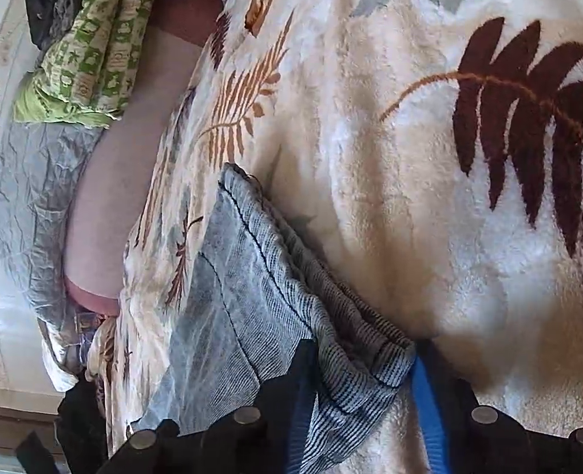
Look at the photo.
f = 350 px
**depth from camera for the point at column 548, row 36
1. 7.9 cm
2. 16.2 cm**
1

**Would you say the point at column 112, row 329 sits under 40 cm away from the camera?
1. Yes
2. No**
2

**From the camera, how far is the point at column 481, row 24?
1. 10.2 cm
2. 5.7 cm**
1

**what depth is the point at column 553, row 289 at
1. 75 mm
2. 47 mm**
1

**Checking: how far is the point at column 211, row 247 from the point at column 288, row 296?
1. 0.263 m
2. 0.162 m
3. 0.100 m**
3

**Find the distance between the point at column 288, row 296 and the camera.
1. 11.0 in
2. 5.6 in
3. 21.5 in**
2

